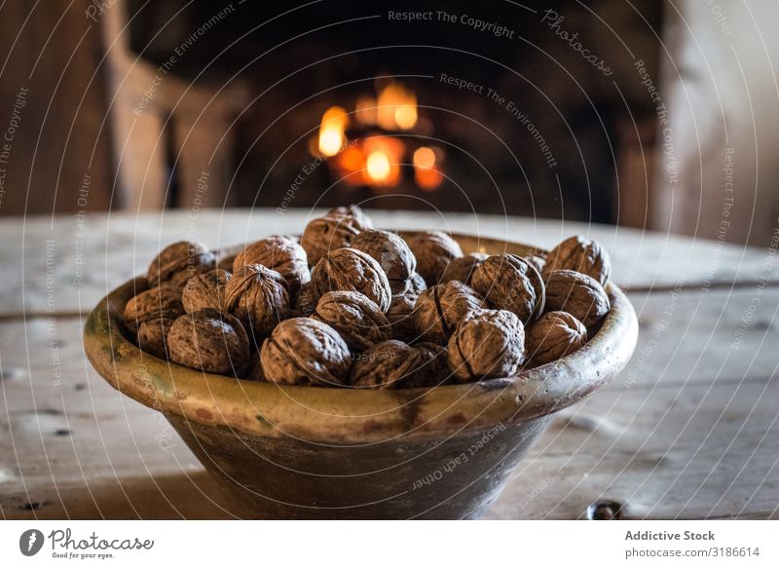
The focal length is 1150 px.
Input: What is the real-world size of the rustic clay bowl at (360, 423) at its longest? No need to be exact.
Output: Maybe 9 inches.
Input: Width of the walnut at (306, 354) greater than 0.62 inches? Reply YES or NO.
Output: YES
